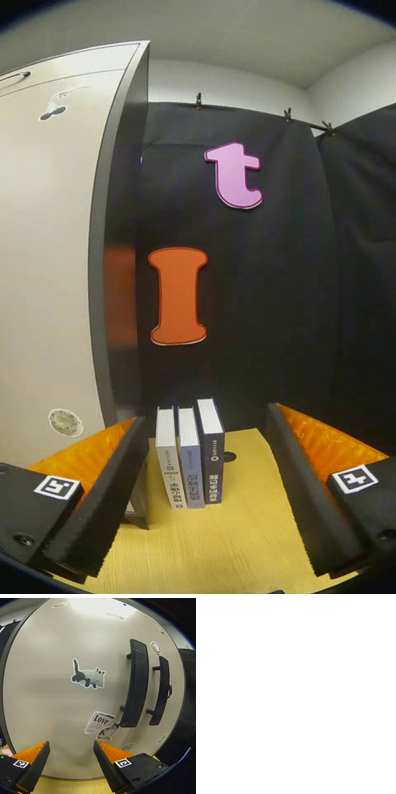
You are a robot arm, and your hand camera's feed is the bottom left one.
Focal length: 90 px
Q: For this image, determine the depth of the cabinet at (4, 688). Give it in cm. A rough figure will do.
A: Maybe 9 cm.
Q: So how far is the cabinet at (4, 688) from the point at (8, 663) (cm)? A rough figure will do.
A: ~5 cm
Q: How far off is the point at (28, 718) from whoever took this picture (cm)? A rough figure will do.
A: It's roughly 11 cm from the lens.
